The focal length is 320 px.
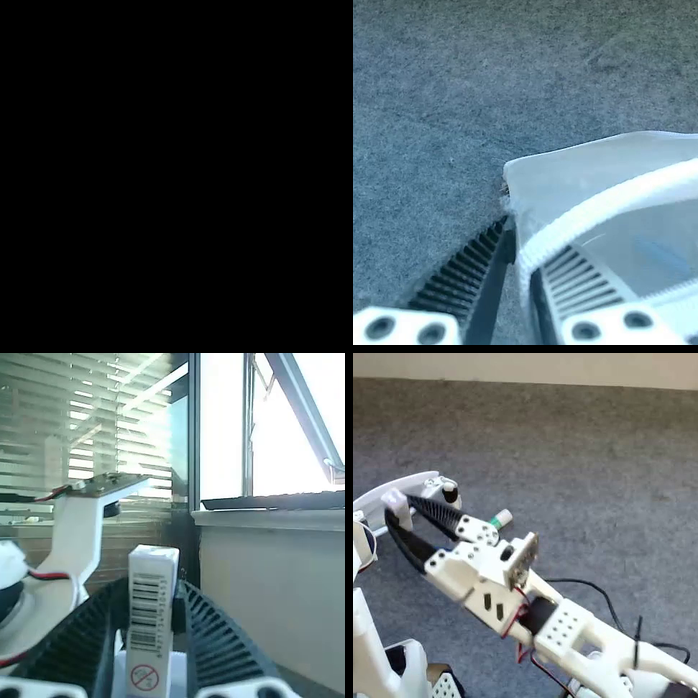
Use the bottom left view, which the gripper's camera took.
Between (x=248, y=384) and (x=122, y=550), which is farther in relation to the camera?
(x=248, y=384)

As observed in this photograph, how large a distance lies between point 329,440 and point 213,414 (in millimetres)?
370

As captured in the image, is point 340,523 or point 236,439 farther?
point 236,439

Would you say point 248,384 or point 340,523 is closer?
point 340,523

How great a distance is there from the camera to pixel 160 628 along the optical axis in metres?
0.118

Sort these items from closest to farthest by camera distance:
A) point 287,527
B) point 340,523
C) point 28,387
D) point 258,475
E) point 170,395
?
point 340,523 < point 287,527 < point 28,387 < point 170,395 < point 258,475

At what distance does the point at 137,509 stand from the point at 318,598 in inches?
15.91

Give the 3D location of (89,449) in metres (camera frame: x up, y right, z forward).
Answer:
(0.159, -0.174, 0.679)

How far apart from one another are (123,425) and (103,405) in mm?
58

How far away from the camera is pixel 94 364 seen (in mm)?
681

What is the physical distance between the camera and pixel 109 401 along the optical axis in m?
0.698

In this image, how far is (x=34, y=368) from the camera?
2.033ft

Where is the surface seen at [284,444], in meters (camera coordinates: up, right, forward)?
(0.234, 0.325, 0.944)

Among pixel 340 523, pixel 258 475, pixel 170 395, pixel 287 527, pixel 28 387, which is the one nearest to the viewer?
pixel 340 523

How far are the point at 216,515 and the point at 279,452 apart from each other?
1.354 ft

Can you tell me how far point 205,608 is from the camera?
0.109 meters

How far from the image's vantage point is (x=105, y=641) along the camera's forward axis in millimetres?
92

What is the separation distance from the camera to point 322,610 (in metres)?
0.505

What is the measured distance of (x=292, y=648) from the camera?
1.811 feet

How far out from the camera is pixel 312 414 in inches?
36.12

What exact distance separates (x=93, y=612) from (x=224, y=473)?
2.562ft

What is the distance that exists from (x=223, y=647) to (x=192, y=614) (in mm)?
17

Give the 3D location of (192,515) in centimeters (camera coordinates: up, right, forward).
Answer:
(2.3, 4.4, 72.2)
